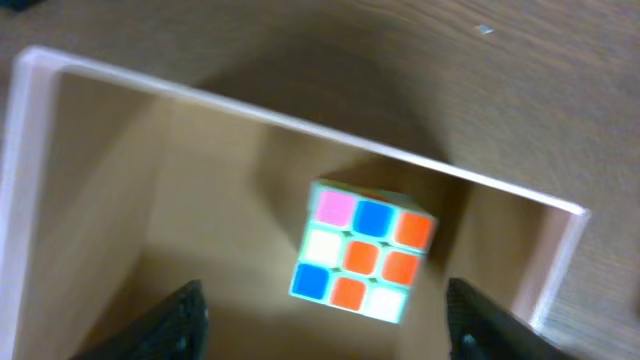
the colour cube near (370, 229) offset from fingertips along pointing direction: 5.9 centimeters
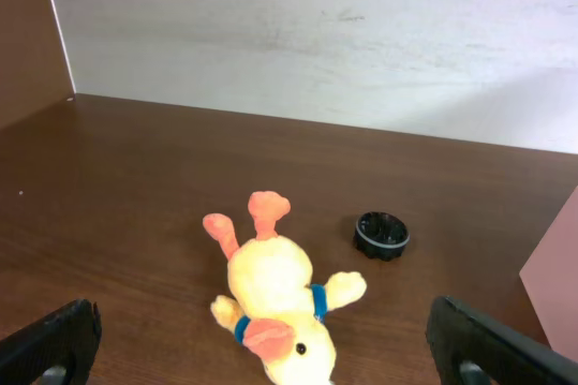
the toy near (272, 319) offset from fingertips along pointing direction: 10.3 centimeters
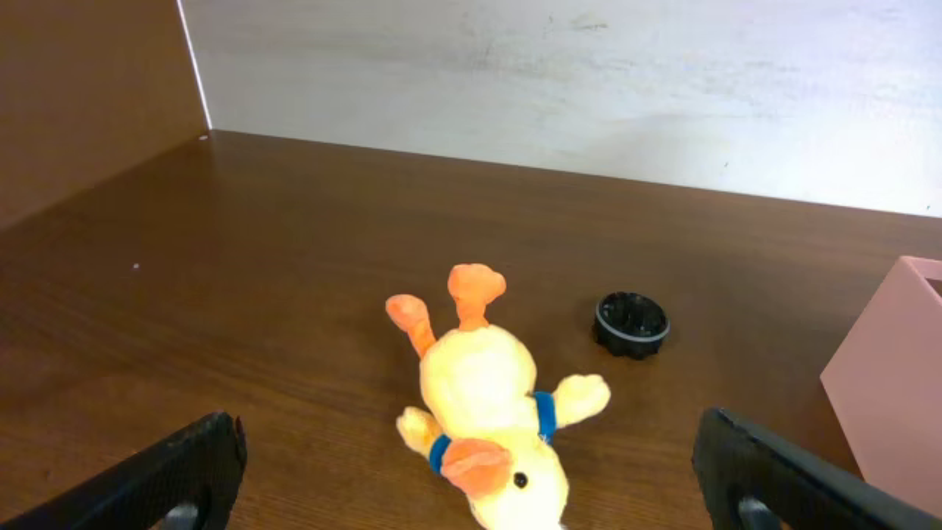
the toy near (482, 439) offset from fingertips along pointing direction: 10.1 centimeters
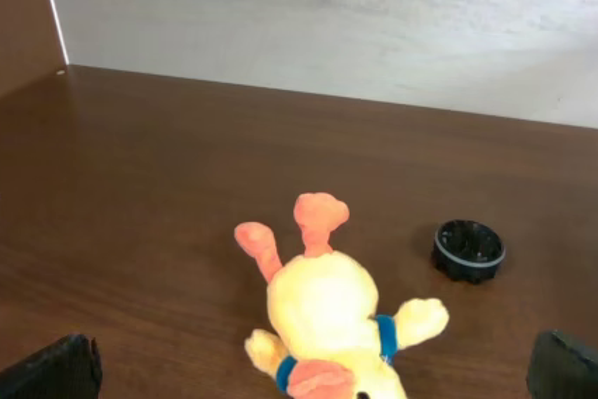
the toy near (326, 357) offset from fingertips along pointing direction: 10.6 centimeters
